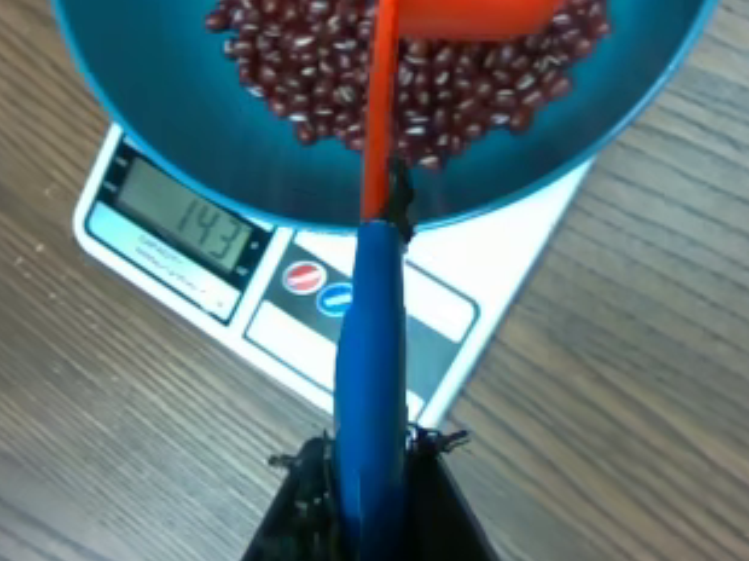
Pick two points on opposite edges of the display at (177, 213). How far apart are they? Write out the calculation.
Physical size ≈ 5.0 cm
Endpoints: (124, 182), (241, 251)
Size in the image = √((241 − 124)² + (251 − 182)²) = 136 px
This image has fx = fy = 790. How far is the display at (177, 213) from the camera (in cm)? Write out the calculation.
Depth = focal length × physical size / size in the image = 790 × 5.0 / 136 = 29.0 cm
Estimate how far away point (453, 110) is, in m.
0.224
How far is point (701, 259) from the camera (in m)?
0.257
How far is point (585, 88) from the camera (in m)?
0.215
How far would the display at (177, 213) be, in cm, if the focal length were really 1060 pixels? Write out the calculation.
Depth = focal length × physical size / size in the image = 1060 × 5.0 / 136 = 39.0 cm
